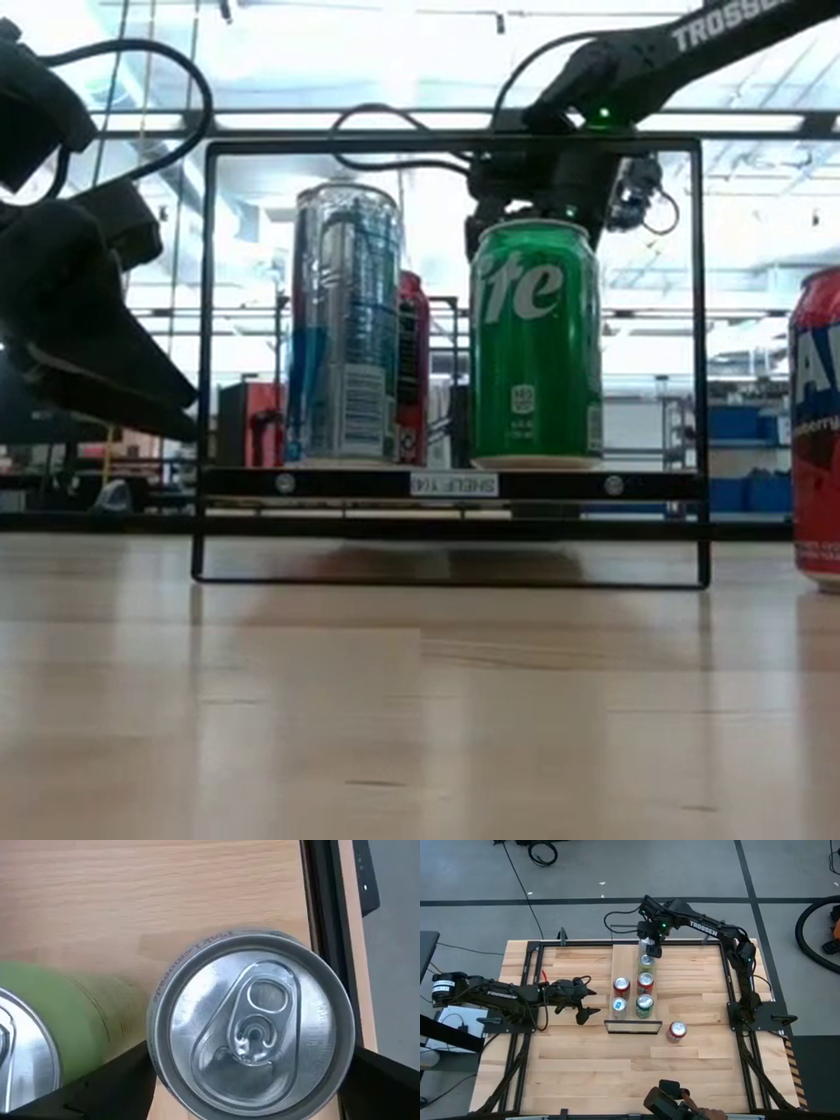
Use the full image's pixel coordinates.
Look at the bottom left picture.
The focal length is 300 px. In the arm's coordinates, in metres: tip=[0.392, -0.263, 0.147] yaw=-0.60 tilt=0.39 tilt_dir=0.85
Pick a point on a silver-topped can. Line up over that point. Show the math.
Silver-topped can: pixel (250, 1043)
Spot straight below the gripper: (248, 1050)
Error right in the picture ≈ -0.003 m
Error up in the picture ≈ 0.005 m
Picture right, in the arm's axes = (cos(yaw), sin(yaw)) = (cos(-0.60), sin(-0.60)) = (0.825, -0.565)
Picture up, in the arm's axes = (-sin(yaw), cos(yaw)) = (0.565, 0.825)
Move = error right × picture right + error up × picture up = -0.003 × (0.825, -0.565) + 0.005 × (0.565, 0.825) = (0.000, 0.006) m
Goal = tip + move = (0.392, -0.263) + (0.000, 0.006) = (0.392, -0.257) m
Length of the move = √(0.000² + 0.006²) = 0.006 m
Lined up already (within 0.02 m)? 0.006 < 0.02, so yes
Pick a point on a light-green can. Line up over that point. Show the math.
Light-green can: pixel (68, 1012)
Spot straight below the gripper: (248, 1050)
Error right in the picture ≈ -0.058 m
Error up in the picture ≈ 0.014 m
Picture right, in the arm's axes = (cos(yaw), sin(yaw)) = (cos(-0.60), sin(-0.60)) = (0.825, -0.565)
Picture up, in the arm's axes = (-sin(yaw), cos(yaw)) = (0.565, 0.825)
Move = error right × picture right + error up × picture up = -0.058 × (0.825, -0.565) + 0.014 × (0.565, 0.825) = (-0.040, 0.044) m
Goal = tip + move = (0.392, -0.263) + (-0.040, 0.044) = (0.352, -0.219) m
Length of the move = √((-0.040)² + 0.044²) = 0.059 m
Lined up already (within 0.02 m)? 0.059 ≥ 0.02, so no
